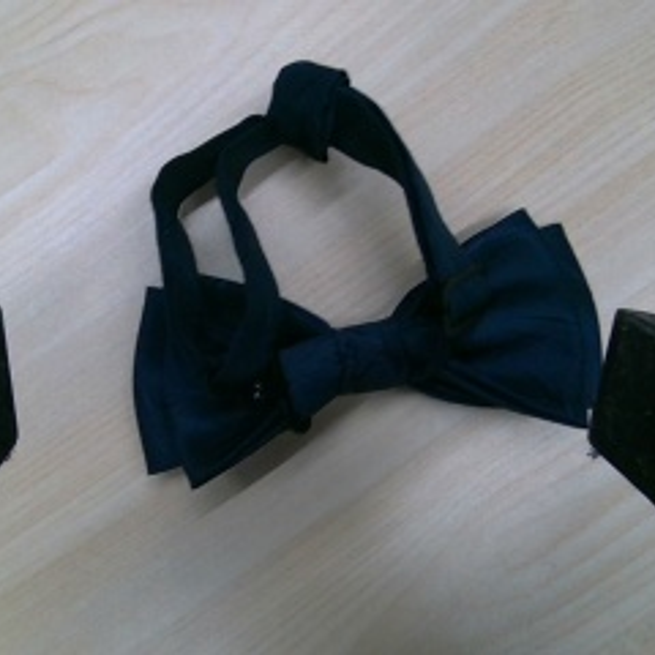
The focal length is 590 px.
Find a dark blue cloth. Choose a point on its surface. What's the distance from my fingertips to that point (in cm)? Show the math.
Where the fingertips would meet: at (312, 367), depth ≈ 11.4 cm
Dark blue cloth: at (484, 339), depth ≈ 14.5 cm
Forward = object depth - fingertip depth = 14.5 - 11.4 = 3.1 cm
Right of the fingertips ≈ 4.5 cm
Down from the fingertips ≈ -0.5 cm
Distance = sqrt(forward^2 + right^2 + down^2) = sqrt(3.1^2 + 4.5^2 + (-0.5)^2) = 5.5 cm
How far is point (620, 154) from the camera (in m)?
0.159
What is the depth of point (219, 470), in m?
0.142
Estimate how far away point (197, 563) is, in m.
0.155
